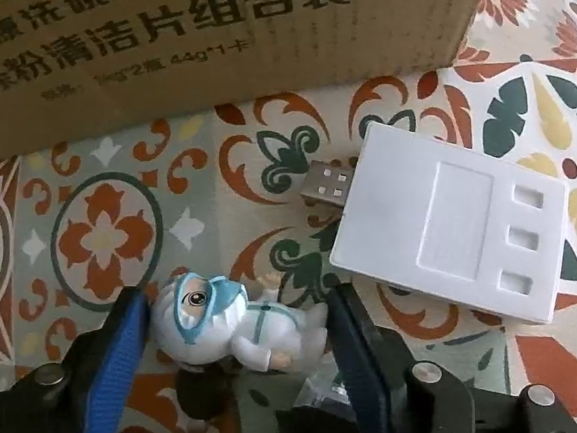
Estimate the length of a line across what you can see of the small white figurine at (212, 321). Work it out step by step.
Real span ≈ 4.9 cm
Edges: (151, 319), (324, 325)
Span in the image = √((324 − 151)² + (325 − 319)²) = 173 px
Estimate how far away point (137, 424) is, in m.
0.124
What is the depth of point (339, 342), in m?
0.101
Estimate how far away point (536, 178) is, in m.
0.107
